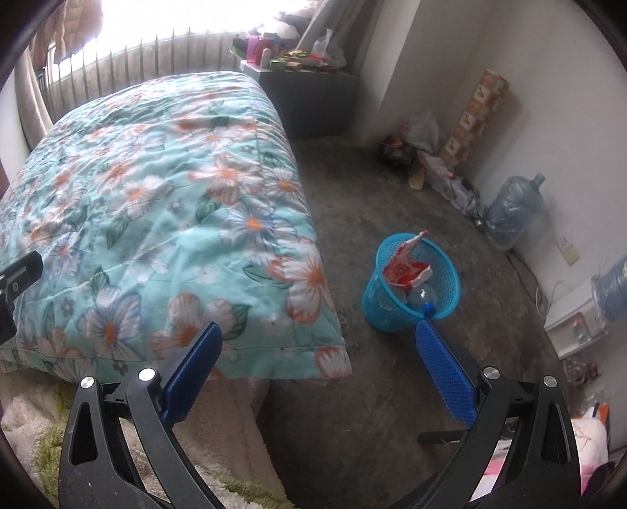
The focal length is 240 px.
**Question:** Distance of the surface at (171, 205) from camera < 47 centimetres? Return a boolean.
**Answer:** true

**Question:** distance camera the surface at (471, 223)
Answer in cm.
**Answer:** The distance between the lens and the surface at (471, 223) is 120.8 centimetres.

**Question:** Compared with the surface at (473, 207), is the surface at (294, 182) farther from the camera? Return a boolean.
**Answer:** false

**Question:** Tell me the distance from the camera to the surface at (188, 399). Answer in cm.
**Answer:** The distance from the camera to the surface at (188, 399) is 6.6 centimetres.

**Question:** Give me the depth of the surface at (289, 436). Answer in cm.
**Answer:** Seen from the camera, the surface at (289, 436) lies at a depth of 51.5 centimetres.

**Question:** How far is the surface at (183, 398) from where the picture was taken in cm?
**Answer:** The z-distance from the camera to the surface at (183, 398) is 6.3 centimetres.

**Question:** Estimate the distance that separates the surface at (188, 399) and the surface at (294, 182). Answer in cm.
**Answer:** A straight line from the surface at (188, 399) to the surface at (294, 182) would be 24.3 centimetres long.

